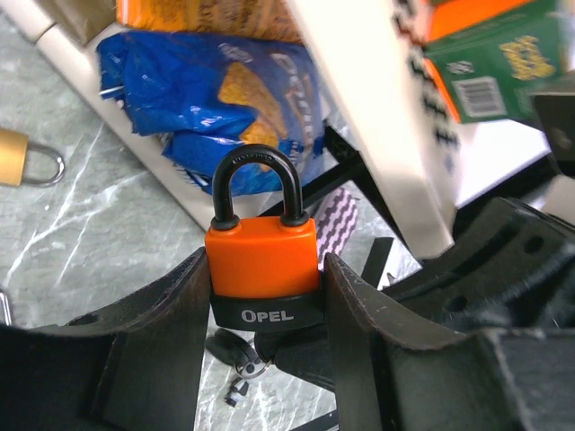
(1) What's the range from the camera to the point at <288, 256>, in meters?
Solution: roughly 0.127m
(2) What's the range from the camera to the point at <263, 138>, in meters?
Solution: roughly 0.268m
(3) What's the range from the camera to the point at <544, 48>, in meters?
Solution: roughly 0.187m
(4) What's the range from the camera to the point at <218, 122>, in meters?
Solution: roughly 0.235m
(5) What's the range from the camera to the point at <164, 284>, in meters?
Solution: roughly 0.103m
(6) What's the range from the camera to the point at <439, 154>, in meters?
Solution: roughly 0.228m
